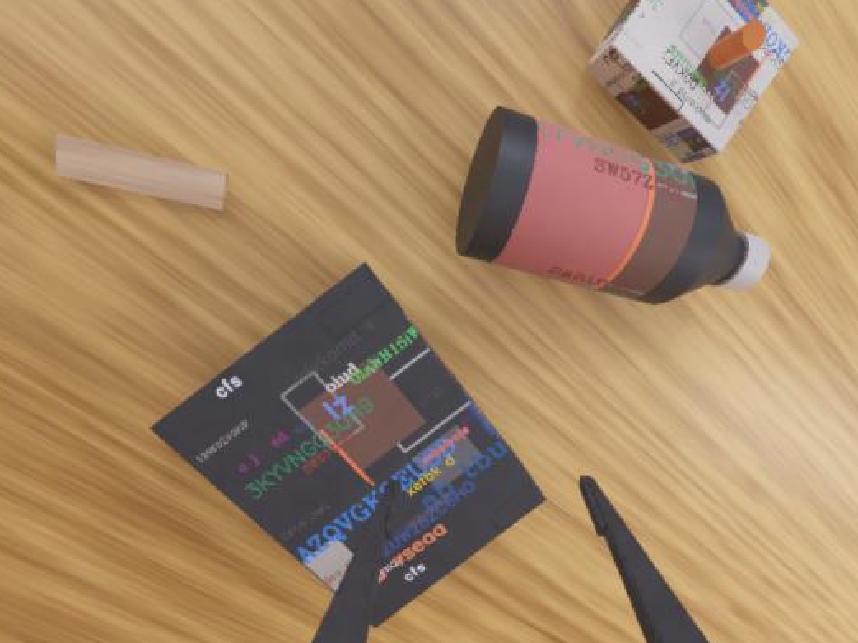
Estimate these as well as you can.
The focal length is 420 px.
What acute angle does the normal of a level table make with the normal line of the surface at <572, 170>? ~17 degrees.
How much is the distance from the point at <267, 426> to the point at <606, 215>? ~17.5 centimeters.
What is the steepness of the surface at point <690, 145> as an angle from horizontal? ~90 degrees.
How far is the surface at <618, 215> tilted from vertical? ~87 degrees.
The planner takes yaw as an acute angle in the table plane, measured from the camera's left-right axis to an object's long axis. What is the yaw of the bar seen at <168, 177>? ~11 degrees.
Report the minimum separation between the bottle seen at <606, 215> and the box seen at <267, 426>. ~3.9 centimeters.
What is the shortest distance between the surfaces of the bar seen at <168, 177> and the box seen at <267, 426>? ~5.9 centimeters.
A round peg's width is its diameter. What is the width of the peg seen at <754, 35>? ~1.2 centimeters.
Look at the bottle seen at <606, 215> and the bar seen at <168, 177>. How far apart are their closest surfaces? ~11.4 centimeters.
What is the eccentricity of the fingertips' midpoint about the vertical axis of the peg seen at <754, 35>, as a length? ~22.3 centimeters.
